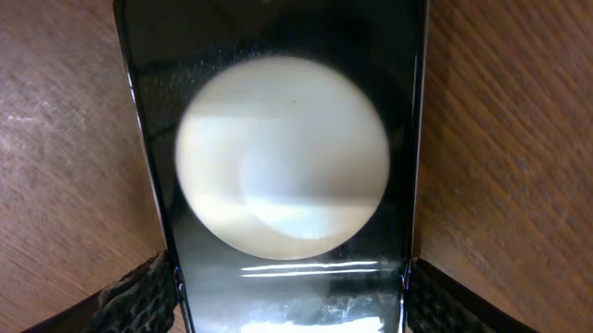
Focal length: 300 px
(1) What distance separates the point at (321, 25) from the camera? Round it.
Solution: ~0.08 meters
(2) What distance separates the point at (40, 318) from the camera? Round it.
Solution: ~0.11 meters
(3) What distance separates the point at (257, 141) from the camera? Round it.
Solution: ~0.08 meters
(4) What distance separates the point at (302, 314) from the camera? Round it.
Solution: ~0.10 meters
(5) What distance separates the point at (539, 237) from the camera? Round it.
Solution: ~0.10 meters
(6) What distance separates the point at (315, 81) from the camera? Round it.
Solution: ~0.08 meters
